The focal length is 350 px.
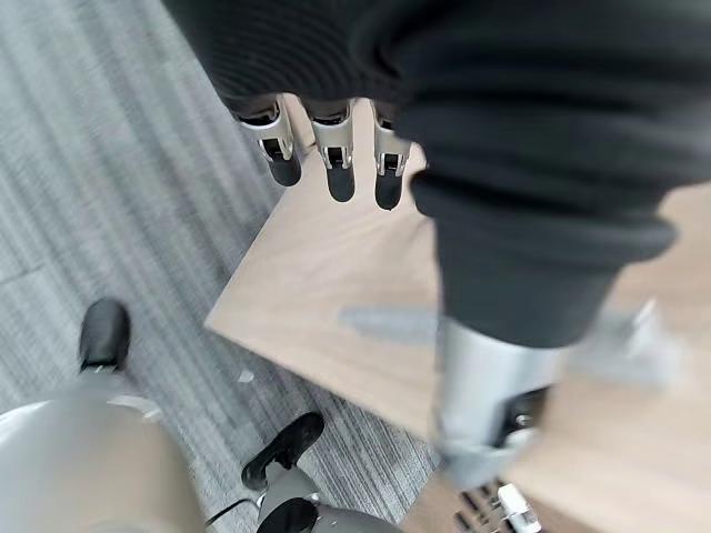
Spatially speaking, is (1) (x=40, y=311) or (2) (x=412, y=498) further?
(2) (x=412, y=498)

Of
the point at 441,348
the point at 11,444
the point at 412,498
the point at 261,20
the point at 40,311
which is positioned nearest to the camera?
the point at 261,20

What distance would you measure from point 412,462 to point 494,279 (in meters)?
0.943

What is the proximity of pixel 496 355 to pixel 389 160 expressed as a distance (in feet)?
0.306

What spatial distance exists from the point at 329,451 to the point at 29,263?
649mm

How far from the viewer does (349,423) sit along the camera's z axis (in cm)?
81.4

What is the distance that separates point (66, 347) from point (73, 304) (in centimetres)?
6.9

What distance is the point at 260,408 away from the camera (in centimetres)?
71.2

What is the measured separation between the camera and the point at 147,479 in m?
0.199

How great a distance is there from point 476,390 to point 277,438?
2.249 feet

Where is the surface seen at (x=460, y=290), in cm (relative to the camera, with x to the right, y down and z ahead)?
(2.5, 0.1, 8.9)

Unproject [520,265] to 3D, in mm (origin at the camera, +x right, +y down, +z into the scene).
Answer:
(29, -4, 64)

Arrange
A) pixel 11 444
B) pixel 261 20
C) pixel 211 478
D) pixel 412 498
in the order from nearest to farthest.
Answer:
pixel 261 20
pixel 11 444
pixel 211 478
pixel 412 498

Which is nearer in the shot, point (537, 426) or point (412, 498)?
point (537, 426)

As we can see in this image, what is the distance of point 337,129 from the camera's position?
0.142 meters

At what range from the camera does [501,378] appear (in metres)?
0.108

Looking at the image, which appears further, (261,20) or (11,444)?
(11,444)

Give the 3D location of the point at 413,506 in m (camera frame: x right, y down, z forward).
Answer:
(0.122, 0.532, 0.841)

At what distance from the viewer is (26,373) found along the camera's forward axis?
0.540m

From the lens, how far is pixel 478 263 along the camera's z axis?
0.229 feet

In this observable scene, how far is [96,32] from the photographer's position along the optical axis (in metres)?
0.586

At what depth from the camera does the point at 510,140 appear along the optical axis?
1.98 inches

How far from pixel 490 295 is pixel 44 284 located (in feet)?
2.337
